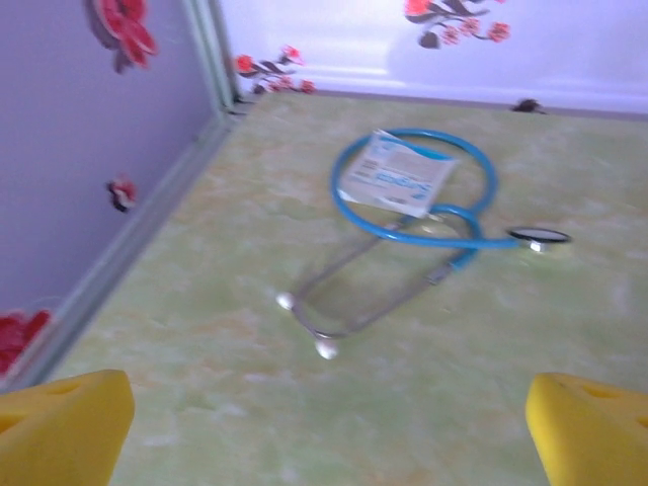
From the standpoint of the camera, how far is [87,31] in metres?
0.36

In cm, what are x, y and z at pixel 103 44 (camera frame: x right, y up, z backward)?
(-21.4, 19.3, -38.2)

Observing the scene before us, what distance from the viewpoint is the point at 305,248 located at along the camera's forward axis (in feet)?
1.16

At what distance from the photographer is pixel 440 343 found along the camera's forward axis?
0.28 meters

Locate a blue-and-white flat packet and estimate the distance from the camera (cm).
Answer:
(395, 175), 39.3 cm

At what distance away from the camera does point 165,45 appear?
1.511 ft

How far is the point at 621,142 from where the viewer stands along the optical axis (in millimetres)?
417

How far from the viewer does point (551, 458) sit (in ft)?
0.28

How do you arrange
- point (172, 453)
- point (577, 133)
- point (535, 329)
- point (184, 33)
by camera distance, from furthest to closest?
point (184, 33), point (577, 133), point (535, 329), point (172, 453)

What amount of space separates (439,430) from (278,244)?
7.73 inches

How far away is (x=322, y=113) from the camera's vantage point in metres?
0.50

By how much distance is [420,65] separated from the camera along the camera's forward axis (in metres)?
0.48

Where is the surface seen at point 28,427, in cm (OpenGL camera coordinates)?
(-4.8, -3.0, -6.4)

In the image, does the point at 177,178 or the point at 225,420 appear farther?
the point at 177,178

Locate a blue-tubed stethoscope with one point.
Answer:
(475, 229)

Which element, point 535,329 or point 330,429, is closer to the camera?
point 330,429

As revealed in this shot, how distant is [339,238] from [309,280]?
0.173ft

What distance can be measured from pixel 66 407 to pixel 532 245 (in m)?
0.34

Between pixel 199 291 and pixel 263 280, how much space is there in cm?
5.4
